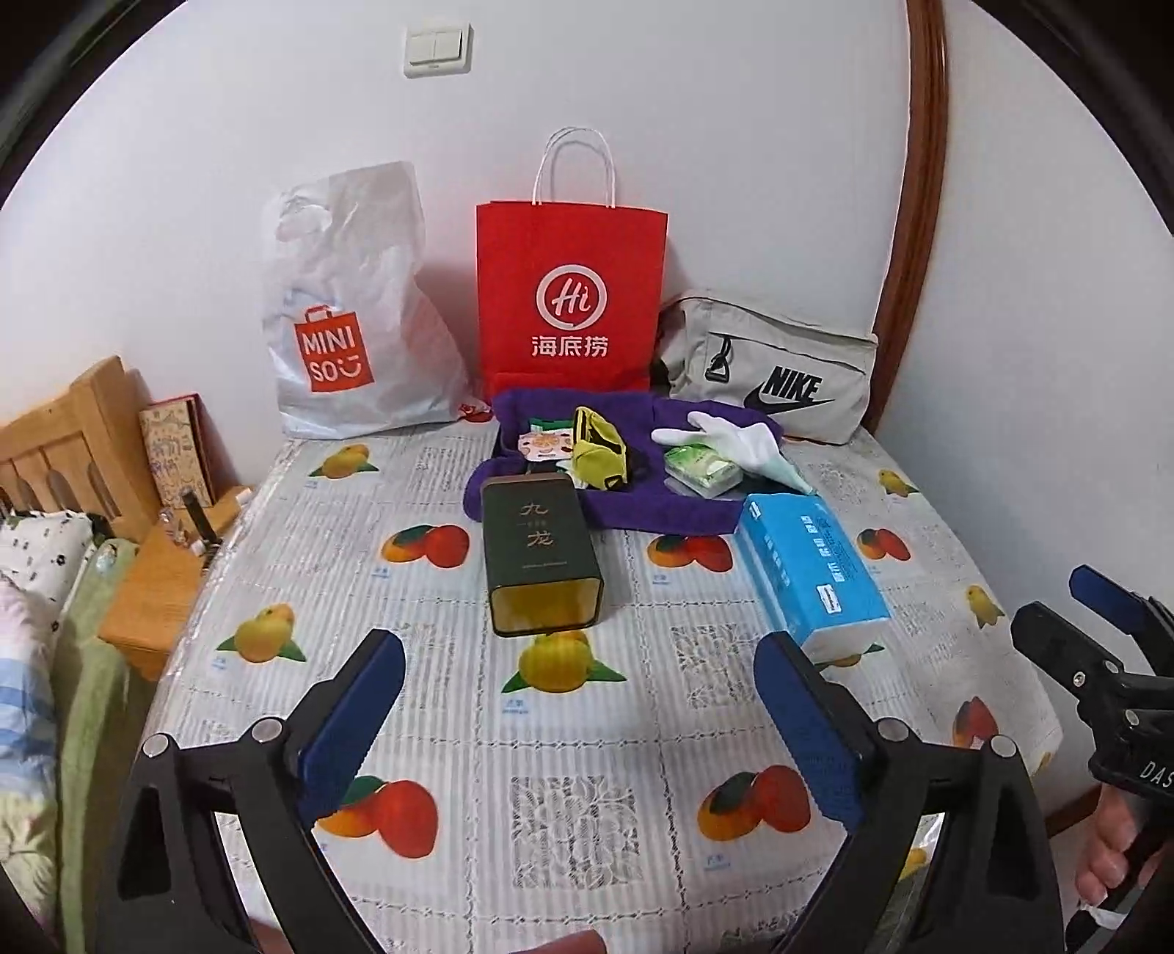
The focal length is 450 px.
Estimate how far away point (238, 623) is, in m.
0.302
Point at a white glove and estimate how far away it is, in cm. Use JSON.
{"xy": [742, 441], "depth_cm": 45.5}
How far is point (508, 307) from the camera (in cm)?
51.0
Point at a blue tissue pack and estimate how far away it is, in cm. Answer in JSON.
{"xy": [808, 566], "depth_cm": 33.2}
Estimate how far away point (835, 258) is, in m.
0.604
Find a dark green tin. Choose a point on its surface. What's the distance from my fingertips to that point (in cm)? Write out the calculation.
Where the fingertips would meet: pixel (578, 626), depth ~ 13.1 cm
Dark green tin: pixel (540, 558), depth ~ 31.6 cm
Ahead = object depth - fingertip depth = 31.6 - 13.1 = 18.5 cm
Right of the fingertips ~ -2.7 cm
Down from the fingertips ~ 0.0 cm
Distance = sqrt(ahead**2 + right**2 + down**2) = sqrt(18.5**2 + (-2.7)**2 + 0.0**2) = 18.7 cm
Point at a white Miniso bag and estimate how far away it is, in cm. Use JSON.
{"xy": [353, 316], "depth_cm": 39.7}
